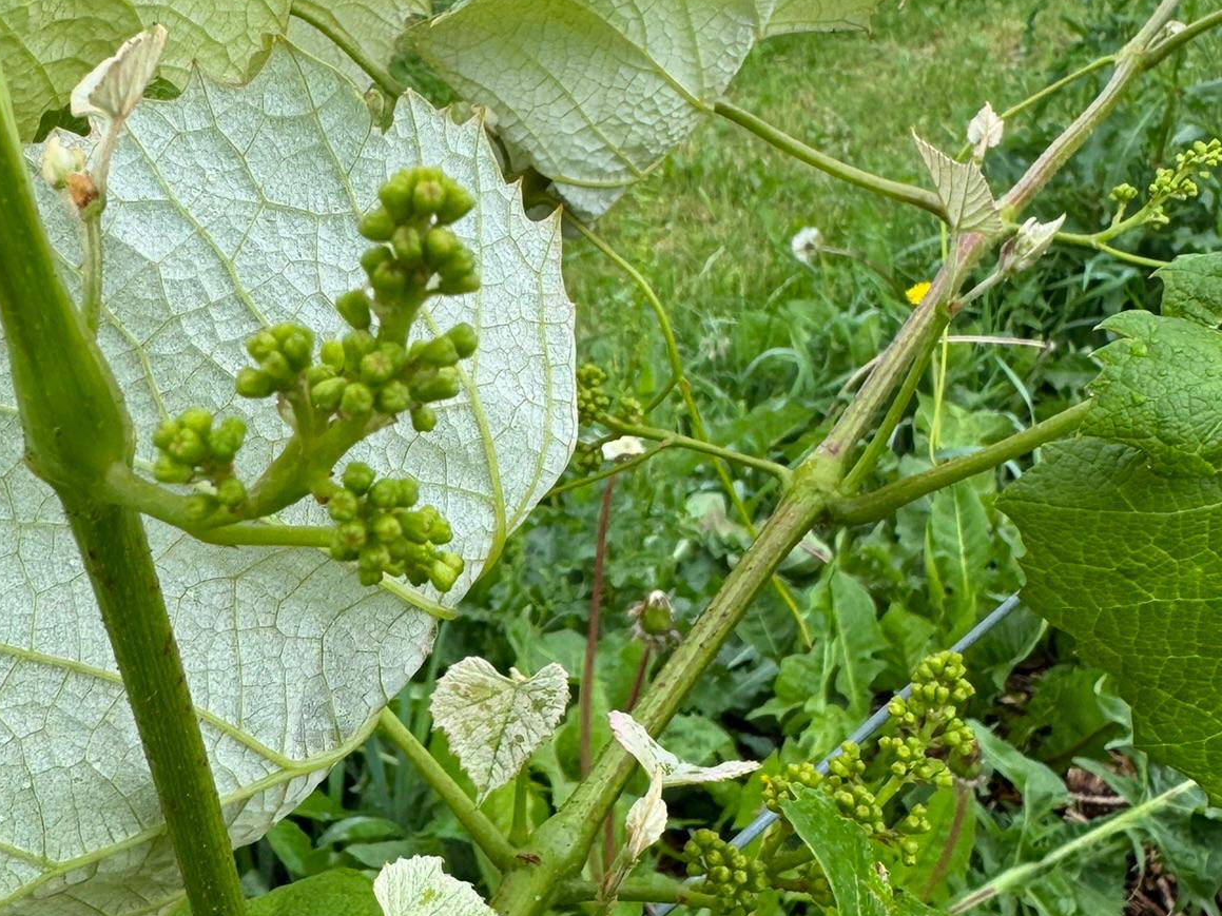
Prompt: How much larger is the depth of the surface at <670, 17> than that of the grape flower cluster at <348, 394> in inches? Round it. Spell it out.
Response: seven inches

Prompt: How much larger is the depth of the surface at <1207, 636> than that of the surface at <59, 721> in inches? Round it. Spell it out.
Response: four inches

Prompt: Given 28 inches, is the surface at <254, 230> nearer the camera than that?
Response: yes

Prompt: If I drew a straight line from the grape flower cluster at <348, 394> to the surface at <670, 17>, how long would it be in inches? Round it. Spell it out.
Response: eight inches

